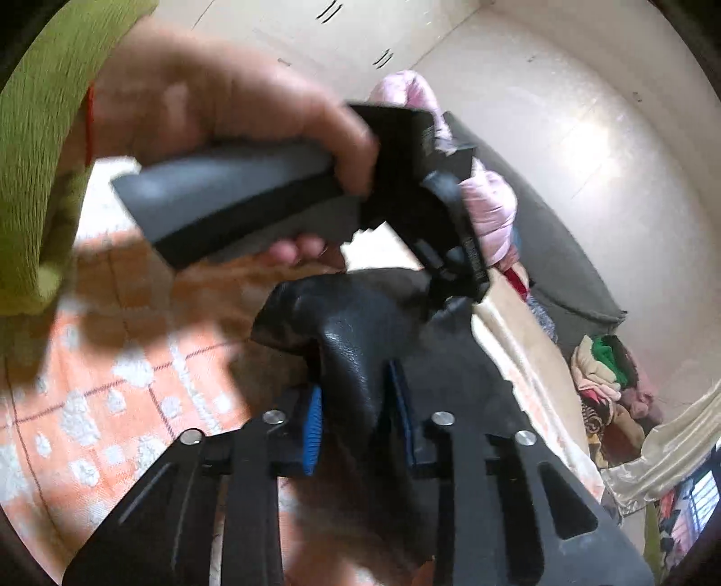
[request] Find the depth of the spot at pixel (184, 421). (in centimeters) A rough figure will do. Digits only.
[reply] 9
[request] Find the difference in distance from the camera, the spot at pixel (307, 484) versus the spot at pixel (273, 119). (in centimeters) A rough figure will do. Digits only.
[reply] 3
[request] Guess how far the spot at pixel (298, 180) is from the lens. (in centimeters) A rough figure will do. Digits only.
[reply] 10
